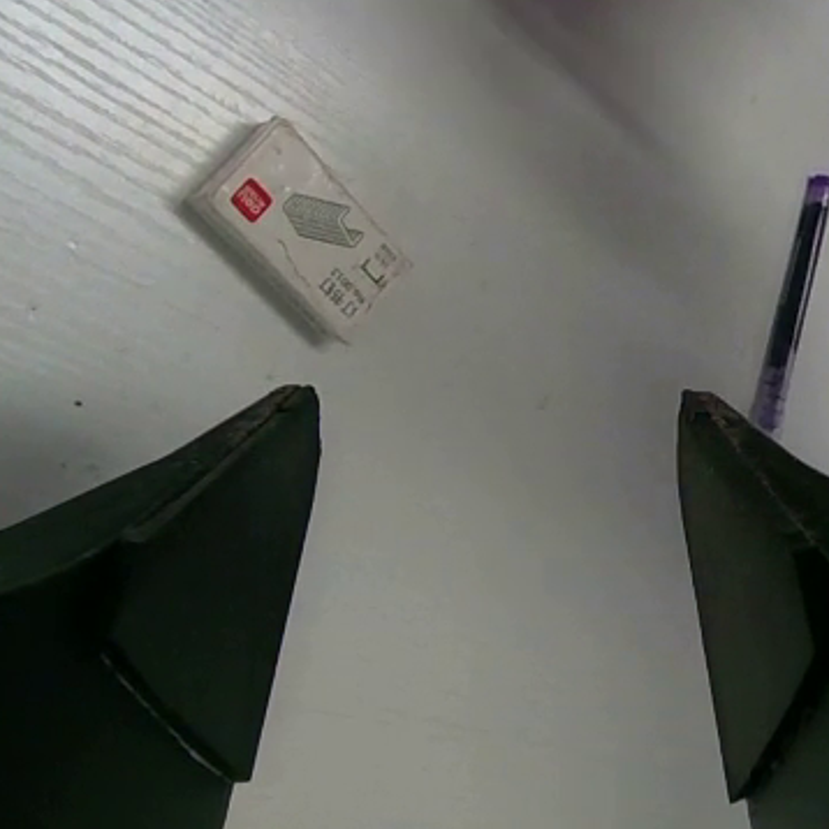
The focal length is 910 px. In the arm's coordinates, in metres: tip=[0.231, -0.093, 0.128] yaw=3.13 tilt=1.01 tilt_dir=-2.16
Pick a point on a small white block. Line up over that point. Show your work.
Small white block: pixel (297, 228)
Spot straight below the gripper: (215, 337)
Error right in the image: about 0.016 m
Error up in the image: about 0.028 m
Image right, in the arm's axes = (cos(yaw), sin(yaw)) = (cos(3.13), sin(3.13)) = (-1.000, 0.012)
Image up, in the arm's axes = (-sin(yaw), cos(yaw)) = (-0.012, -1.000)
Move = error right * image right + error up * image up = 0.016 * (-1.000, 0.012) + 0.028 * (-0.012, -1.000) = (-0.016, -0.028) m
Goal = tip + move = (0.231, -0.093) + (-0.016, -0.028) = (0.215, -0.121) m
Length of the move = sqrt((-0.016)^2 + (-0.028)^2) = 0.032 m
Lined up already (within 0.02 m)? 0.032 >= 0.02, so no
